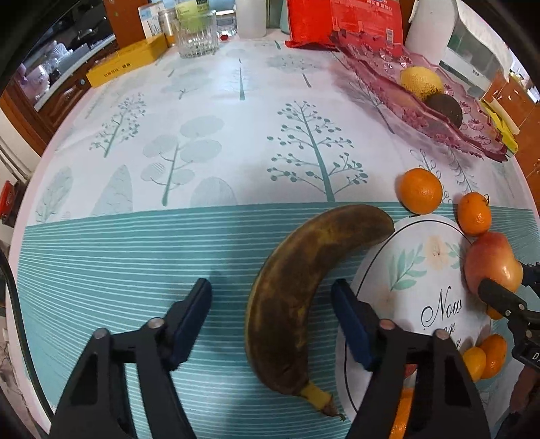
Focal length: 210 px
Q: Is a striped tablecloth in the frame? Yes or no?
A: Yes.
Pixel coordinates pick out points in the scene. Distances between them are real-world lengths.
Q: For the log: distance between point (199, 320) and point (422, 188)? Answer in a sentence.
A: The distance is about 17.1 centimeters.
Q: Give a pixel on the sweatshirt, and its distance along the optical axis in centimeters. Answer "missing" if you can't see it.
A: missing
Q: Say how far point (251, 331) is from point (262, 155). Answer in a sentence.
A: My estimate is 13.2 centimeters.
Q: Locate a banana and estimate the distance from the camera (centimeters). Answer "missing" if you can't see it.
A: (304, 297), 10.0 centimeters
